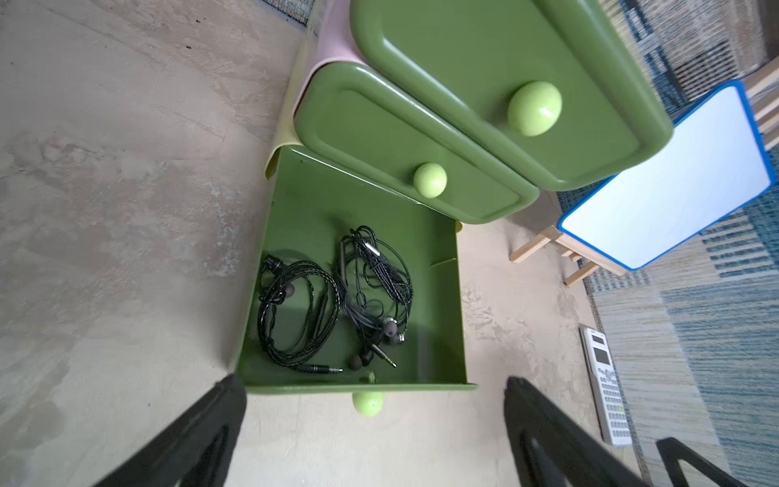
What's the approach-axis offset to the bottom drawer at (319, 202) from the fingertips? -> 188 mm
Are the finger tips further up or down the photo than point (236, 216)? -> Down
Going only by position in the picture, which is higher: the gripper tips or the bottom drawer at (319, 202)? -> The bottom drawer at (319, 202)
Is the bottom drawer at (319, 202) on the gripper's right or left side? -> Left
